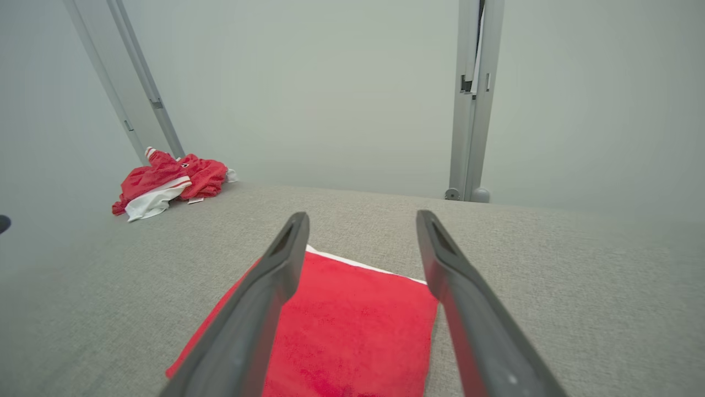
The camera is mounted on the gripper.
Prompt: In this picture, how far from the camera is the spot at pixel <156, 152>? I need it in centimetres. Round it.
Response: about 47 cm

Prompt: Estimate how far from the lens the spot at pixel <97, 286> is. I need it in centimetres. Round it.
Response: about 32 cm

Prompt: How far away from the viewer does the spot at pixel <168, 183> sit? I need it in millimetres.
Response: about 476 mm

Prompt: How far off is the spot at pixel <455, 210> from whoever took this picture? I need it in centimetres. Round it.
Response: about 38 cm

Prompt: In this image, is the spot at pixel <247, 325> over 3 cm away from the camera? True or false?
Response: true

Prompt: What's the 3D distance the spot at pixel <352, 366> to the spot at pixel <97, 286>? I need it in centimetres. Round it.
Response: about 35 cm

